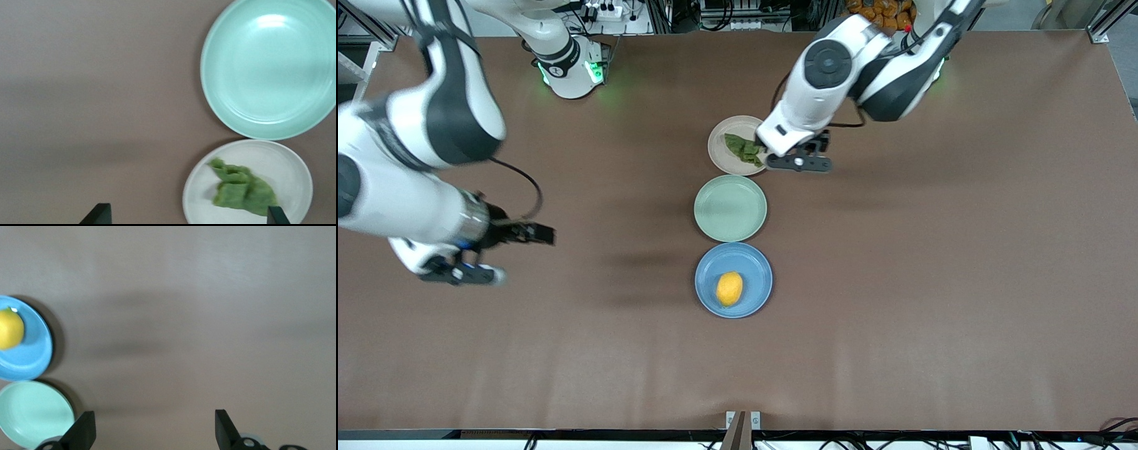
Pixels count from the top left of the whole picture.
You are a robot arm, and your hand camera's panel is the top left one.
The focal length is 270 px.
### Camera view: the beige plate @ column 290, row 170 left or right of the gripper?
Right.

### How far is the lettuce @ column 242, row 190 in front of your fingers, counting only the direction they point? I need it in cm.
Approx. 21.8 cm.

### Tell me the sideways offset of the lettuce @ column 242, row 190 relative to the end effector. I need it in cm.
6.2 cm to the right.

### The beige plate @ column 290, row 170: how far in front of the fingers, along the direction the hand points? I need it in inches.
Approx. 9.4 in.

